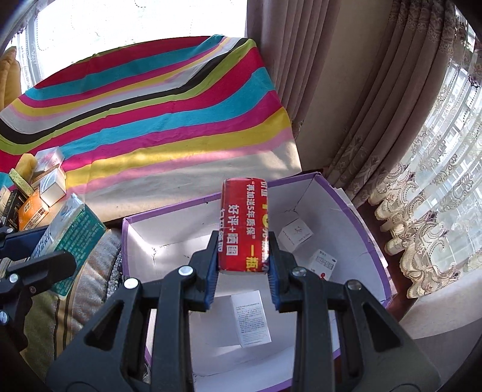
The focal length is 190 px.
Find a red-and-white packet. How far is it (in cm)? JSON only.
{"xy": [243, 248], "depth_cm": 9.3}
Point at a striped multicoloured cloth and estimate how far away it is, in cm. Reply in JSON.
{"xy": [151, 124], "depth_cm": 32.0}
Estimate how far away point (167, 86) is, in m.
0.446
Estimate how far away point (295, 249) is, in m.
0.287
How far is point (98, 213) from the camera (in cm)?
19.3
